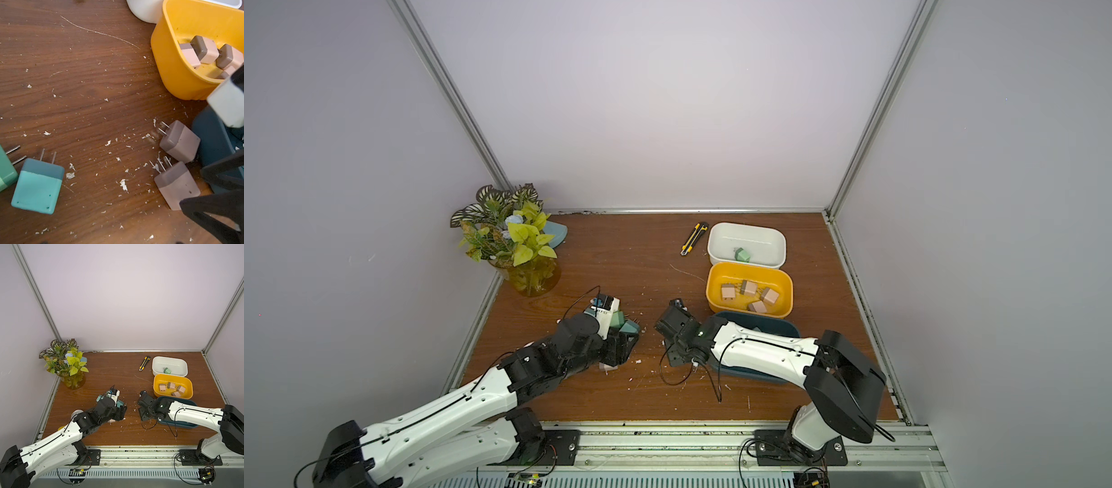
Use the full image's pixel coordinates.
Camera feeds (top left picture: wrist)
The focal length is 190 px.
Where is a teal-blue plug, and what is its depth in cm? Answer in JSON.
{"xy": [38, 185], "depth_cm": 18.9}
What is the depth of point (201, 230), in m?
0.255
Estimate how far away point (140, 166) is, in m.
0.261
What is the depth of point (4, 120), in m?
0.225
